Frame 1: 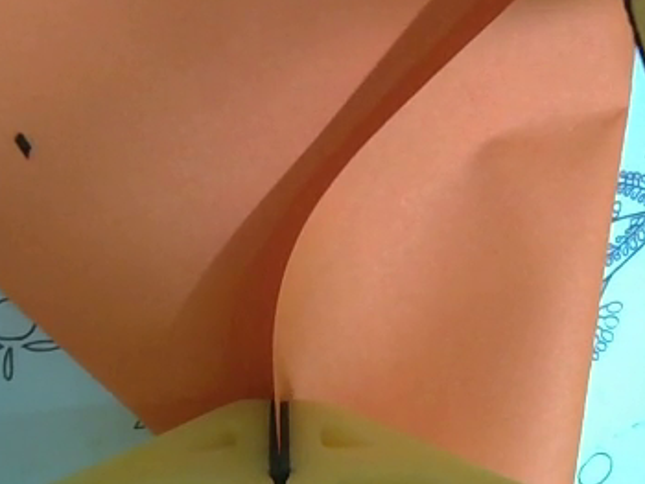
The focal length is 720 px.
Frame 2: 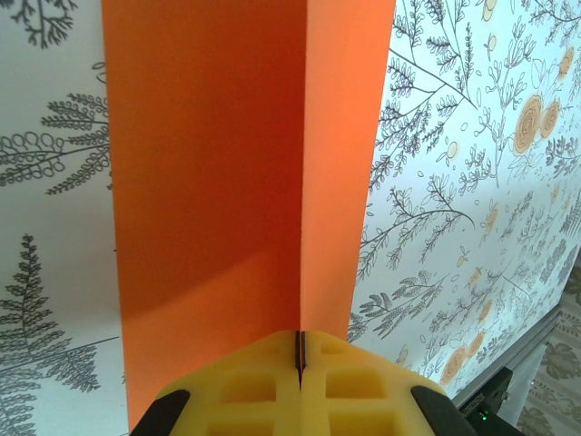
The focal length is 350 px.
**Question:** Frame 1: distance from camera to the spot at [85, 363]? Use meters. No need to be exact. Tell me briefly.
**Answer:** About 0.09 meters.

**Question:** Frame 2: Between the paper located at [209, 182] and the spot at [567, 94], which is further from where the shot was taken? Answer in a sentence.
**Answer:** The spot at [567, 94] is the farther one.

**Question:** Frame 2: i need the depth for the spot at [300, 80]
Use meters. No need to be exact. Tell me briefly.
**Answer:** 0.11 meters, roughly.

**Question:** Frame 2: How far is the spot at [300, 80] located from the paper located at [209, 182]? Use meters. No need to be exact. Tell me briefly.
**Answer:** 0.04 meters or so.

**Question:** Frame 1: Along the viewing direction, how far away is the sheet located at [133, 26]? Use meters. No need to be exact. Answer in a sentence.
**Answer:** Its depth is about 0.08 meters.

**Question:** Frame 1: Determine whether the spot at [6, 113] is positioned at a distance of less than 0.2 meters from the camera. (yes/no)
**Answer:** Yes

